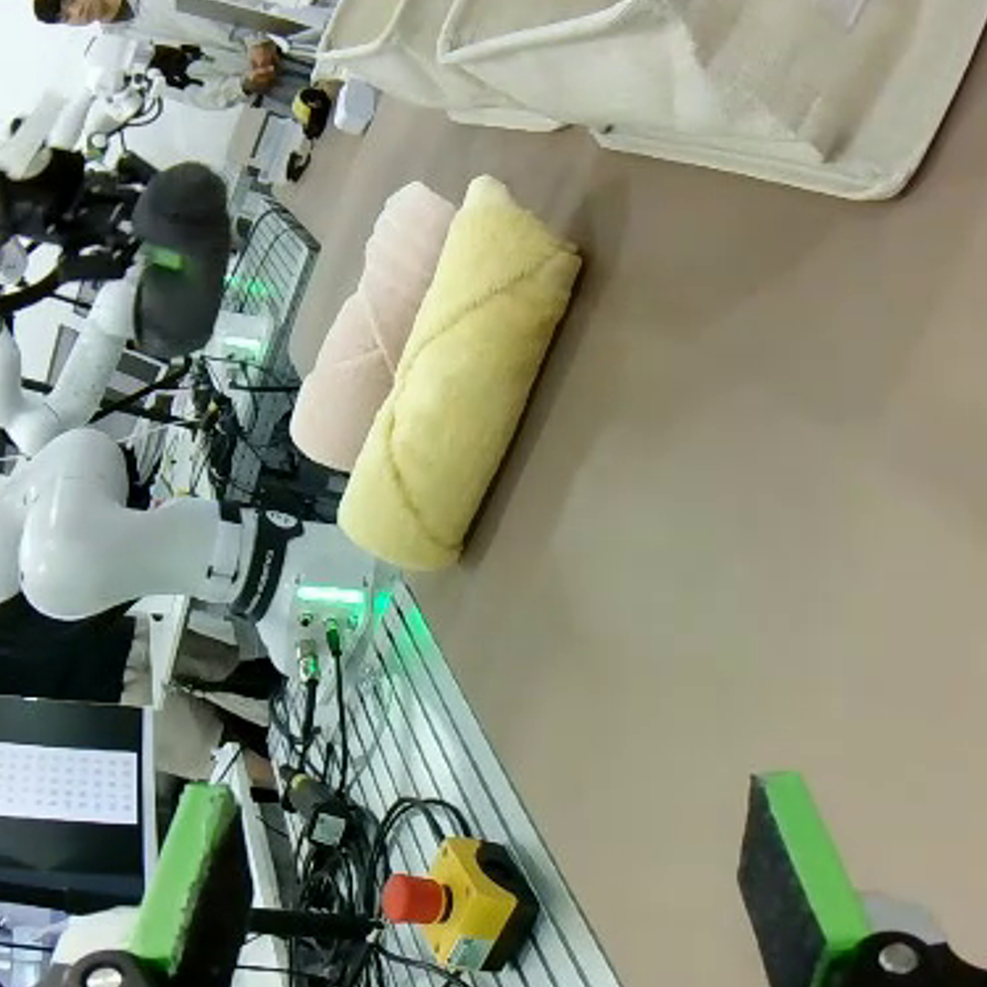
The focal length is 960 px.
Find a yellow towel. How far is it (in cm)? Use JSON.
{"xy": [438, 443], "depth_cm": 53.5}
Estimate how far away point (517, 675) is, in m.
0.500
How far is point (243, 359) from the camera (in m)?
2.091
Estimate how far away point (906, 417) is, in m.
0.307
